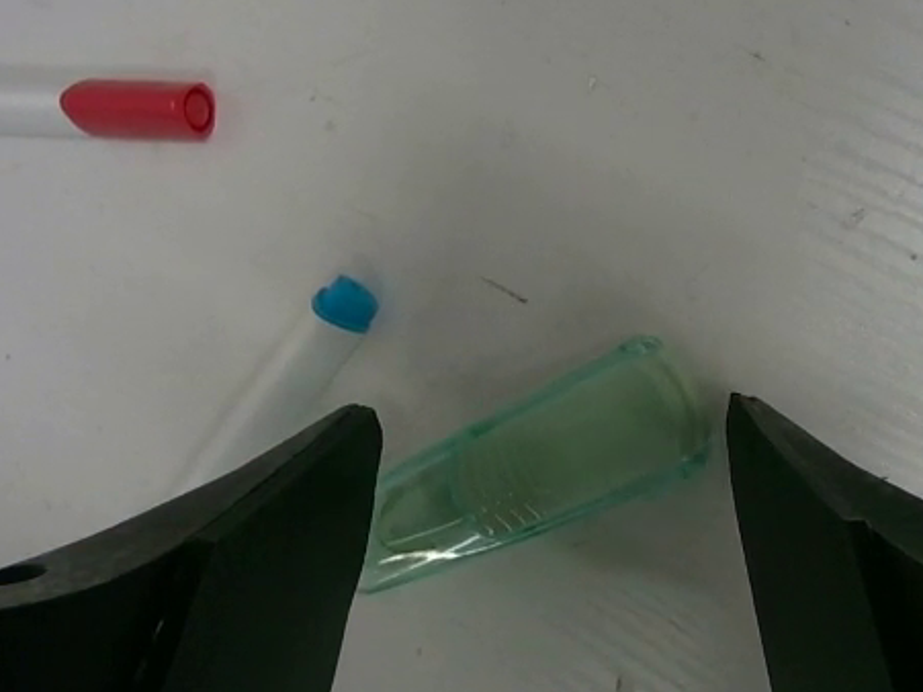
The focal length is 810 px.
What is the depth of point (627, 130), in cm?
15.3
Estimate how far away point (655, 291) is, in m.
0.154
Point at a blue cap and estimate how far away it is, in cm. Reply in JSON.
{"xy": [346, 306], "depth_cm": 16.2}
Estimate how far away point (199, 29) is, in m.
0.175
